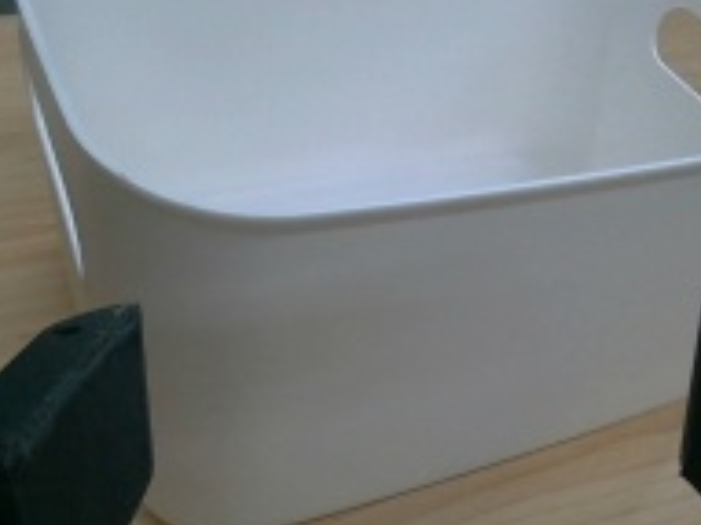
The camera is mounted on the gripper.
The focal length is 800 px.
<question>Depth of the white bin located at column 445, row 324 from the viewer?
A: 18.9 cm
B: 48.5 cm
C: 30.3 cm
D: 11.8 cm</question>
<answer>A</answer>
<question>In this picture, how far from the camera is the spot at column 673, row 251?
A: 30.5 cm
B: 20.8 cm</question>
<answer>B</answer>
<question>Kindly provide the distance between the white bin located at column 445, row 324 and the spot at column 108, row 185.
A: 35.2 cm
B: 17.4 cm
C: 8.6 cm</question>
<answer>C</answer>
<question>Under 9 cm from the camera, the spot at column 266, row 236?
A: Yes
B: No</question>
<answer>B</answer>
